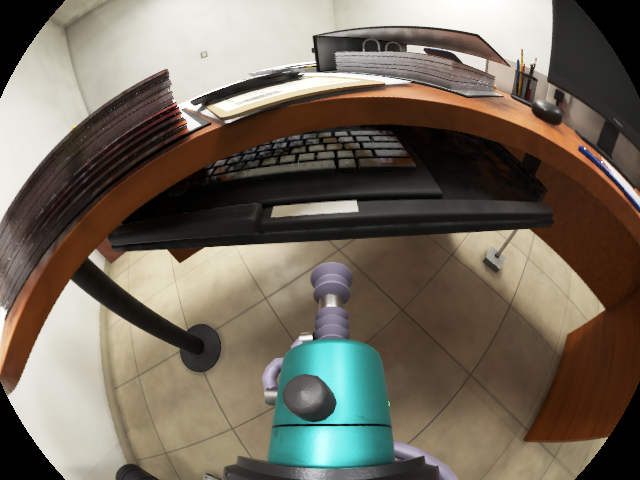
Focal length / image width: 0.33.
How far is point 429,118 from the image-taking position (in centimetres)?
13.9

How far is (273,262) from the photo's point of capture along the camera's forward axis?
38.31 inches

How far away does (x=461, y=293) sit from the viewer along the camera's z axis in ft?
2.478

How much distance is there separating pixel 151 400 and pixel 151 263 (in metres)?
0.839

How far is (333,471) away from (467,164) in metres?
0.299

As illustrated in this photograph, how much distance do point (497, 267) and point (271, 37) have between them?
11.313 feet

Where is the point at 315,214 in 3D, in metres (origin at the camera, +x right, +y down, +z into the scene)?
(-0.003, -0.019, 0.155)

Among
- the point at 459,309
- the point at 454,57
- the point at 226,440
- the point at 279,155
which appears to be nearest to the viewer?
the point at 279,155

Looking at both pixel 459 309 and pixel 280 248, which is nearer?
pixel 459 309

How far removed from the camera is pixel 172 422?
474mm

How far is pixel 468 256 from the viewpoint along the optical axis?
0.868 meters

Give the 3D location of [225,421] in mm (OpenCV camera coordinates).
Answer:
(-345, 663, 512)

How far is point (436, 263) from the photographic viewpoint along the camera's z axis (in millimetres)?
872

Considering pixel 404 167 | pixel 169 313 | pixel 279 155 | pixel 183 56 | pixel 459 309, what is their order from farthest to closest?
1. pixel 183 56
2. pixel 169 313
3. pixel 459 309
4. pixel 279 155
5. pixel 404 167

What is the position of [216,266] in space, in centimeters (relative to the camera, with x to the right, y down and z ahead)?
(-53.1, 13.6, 98.8)

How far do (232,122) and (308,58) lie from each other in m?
3.505

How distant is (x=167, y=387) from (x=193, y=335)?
0.315m

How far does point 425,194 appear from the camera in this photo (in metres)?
0.159

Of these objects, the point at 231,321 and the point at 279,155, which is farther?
the point at 231,321

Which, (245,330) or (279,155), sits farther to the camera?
(245,330)

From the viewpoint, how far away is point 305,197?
0.167 m

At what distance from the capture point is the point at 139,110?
0.083 meters

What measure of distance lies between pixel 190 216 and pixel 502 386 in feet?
3.471
